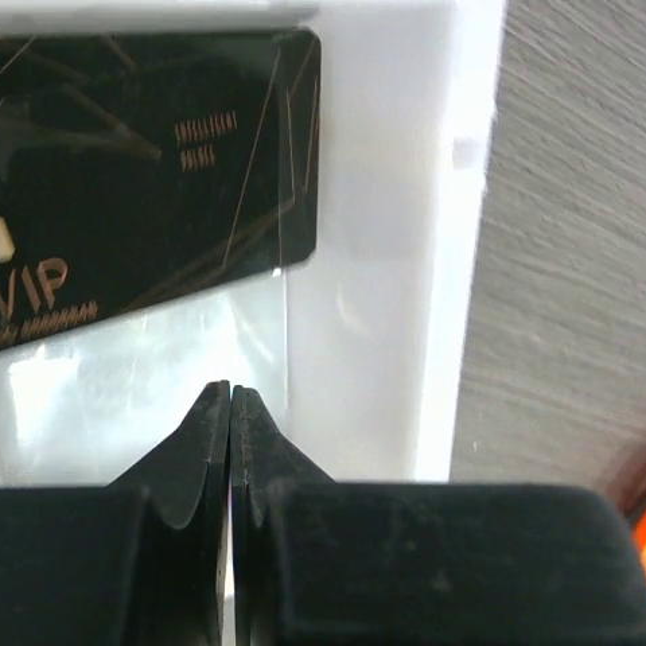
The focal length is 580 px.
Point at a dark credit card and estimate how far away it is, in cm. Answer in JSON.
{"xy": [113, 191], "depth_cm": 13.2}
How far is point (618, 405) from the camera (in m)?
0.26
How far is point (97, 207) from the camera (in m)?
0.13
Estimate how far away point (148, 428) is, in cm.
19.8
